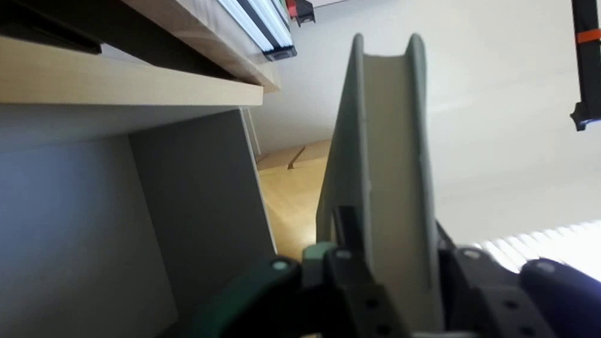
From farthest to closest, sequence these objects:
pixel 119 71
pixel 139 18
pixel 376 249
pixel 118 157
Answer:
pixel 118 157
pixel 139 18
pixel 119 71
pixel 376 249

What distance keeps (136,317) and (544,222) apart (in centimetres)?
192.4

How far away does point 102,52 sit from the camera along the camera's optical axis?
1.140 ft

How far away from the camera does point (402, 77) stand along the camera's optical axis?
0.533 feet

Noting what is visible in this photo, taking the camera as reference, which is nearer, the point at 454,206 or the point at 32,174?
the point at 32,174

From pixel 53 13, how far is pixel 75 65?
0.441 feet

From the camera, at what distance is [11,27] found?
0.948 ft

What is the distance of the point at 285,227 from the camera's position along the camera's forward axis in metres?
1.61

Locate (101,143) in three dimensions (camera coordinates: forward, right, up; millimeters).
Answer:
(517, -234, 30)

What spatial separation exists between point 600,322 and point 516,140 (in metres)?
2.00

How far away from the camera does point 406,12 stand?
1874 mm

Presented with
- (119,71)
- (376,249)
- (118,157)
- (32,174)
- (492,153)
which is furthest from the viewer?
(492,153)

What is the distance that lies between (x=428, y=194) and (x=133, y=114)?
8.08 inches

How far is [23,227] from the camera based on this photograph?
38.2 centimetres

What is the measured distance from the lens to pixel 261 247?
0.58 meters

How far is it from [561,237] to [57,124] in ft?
6.36

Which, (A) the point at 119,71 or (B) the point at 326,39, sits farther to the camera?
(B) the point at 326,39

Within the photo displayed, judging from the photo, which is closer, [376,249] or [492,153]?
[376,249]

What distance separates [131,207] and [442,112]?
1632 millimetres

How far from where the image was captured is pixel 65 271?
42.1 cm

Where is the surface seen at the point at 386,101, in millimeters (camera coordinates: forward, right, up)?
(159, 31, 24)

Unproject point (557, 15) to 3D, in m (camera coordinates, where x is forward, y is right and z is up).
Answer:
(1.795, 1.039, 0.621)

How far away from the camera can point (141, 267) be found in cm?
54.7
